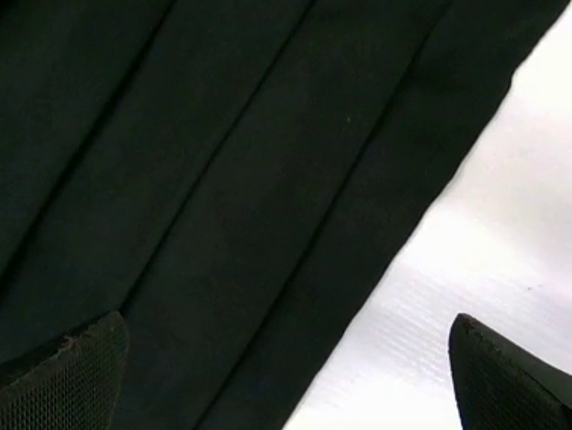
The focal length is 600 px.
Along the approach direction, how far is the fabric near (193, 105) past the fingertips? Approximately 11.3 centimetres
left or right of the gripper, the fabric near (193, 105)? Left
